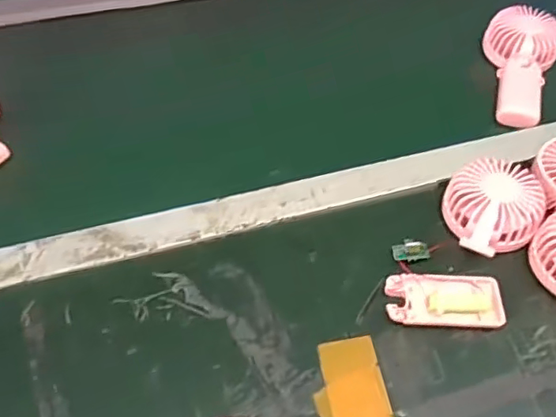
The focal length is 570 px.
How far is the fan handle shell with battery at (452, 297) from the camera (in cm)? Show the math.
Endpoints: (385, 307), (505, 312)
True size: about 10.2 cm
Apparent size = sqrt((505 - 385)^2 + (312 - 307)^2) = 120 px
Distance from the camera = focal length * true size / apparent size = 570 * 10.2 / 120 = 48.5 cm
